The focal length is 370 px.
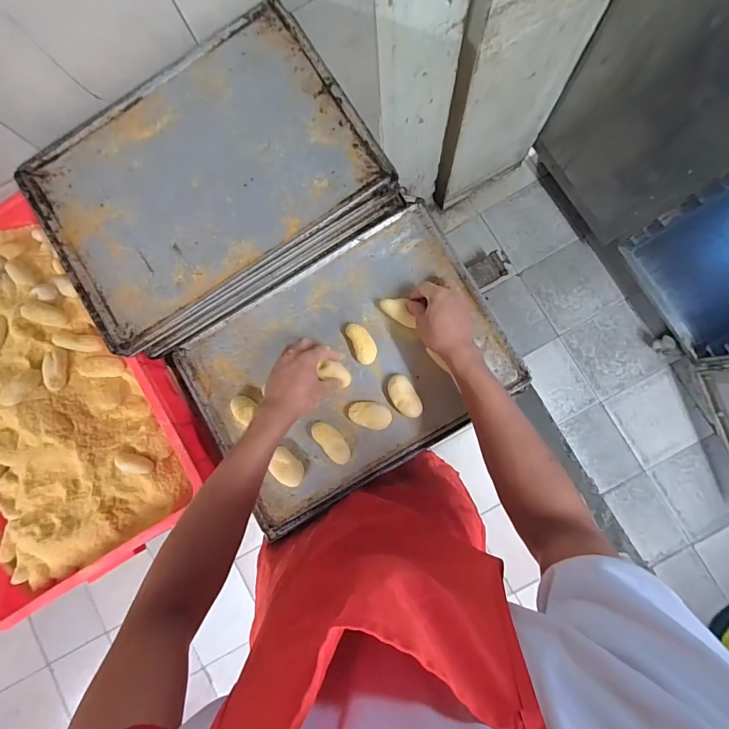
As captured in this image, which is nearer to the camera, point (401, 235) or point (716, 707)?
point (716, 707)

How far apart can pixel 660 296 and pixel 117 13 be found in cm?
156.2

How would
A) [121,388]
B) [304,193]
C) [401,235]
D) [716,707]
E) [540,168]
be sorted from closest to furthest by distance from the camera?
[716,707]
[304,193]
[401,235]
[121,388]
[540,168]

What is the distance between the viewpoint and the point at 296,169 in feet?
1.746

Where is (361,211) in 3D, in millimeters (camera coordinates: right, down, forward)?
(-5, -221, 539)

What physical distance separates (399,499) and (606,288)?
1.378 m

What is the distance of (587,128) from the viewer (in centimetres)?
123.2

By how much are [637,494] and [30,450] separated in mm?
1736

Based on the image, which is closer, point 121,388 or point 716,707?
point 716,707

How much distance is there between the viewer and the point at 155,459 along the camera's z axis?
628 mm

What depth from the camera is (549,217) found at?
59.65 inches

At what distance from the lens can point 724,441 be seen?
128.5 centimetres

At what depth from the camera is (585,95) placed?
1.167m

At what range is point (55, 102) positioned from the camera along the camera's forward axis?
1.757 feet

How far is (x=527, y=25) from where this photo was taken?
844 millimetres

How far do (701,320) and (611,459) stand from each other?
56.8 centimetres

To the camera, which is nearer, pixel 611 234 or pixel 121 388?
pixel 121 388

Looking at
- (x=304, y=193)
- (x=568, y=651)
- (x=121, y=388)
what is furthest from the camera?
(x=121, y=388)

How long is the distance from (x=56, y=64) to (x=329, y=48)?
0.429m

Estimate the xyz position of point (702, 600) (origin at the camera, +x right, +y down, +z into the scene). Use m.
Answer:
(1.136, 0.792, 1.252)

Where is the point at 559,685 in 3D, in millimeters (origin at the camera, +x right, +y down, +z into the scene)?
(108, 178, 208)

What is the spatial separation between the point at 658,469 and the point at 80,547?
5.598ft

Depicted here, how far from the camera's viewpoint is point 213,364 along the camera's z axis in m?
0.606
